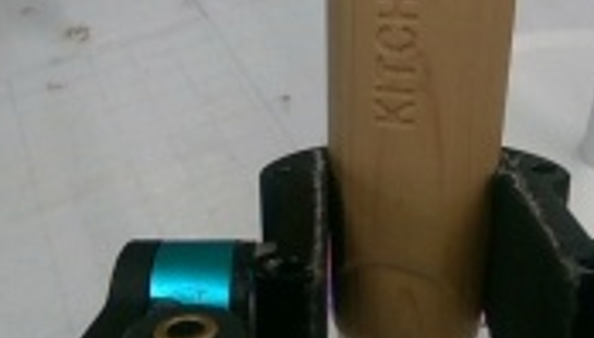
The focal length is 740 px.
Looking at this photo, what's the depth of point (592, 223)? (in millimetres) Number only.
304
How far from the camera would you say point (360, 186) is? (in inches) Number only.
3.8
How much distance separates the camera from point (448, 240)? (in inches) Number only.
3.8
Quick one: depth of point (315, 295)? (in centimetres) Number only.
7.5
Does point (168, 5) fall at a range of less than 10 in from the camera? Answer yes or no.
No.
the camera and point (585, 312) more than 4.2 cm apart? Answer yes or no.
Yes.
